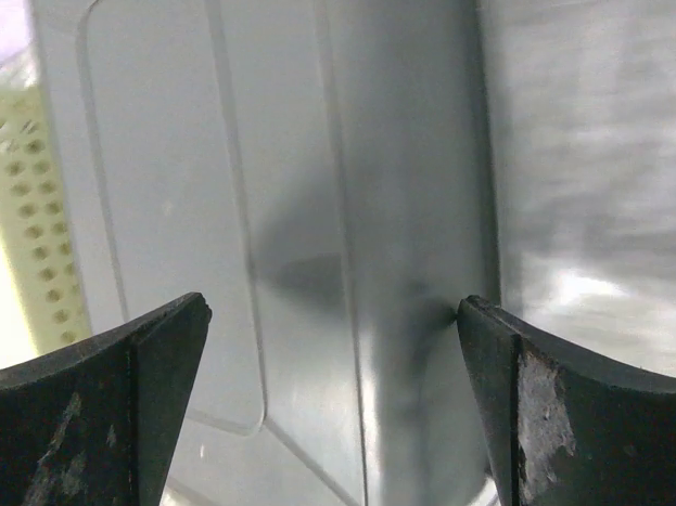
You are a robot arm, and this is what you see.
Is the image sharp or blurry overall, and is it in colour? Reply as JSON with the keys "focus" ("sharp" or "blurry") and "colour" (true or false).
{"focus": "blurry", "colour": true}
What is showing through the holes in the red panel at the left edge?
The panel with holes at the left edge is yellowish-green, not red, and what lies behind it can't be made out.
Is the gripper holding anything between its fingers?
No, the two dark fingers are open with a smooth grey surface in view beyond them, and nothing appears to be gripped.
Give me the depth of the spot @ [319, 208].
14.3 cm
